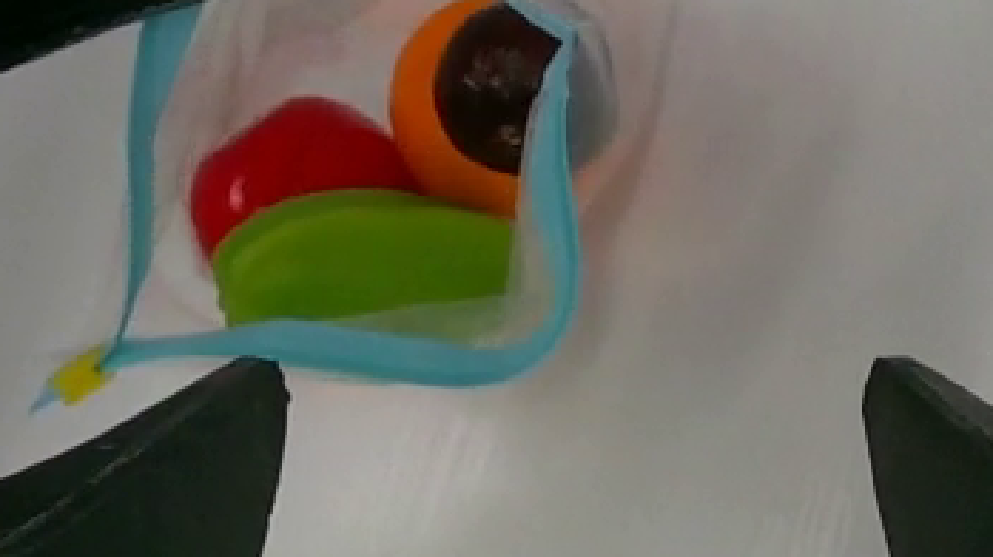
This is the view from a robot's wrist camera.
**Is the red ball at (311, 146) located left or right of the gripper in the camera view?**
left

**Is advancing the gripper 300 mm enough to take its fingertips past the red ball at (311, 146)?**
yes

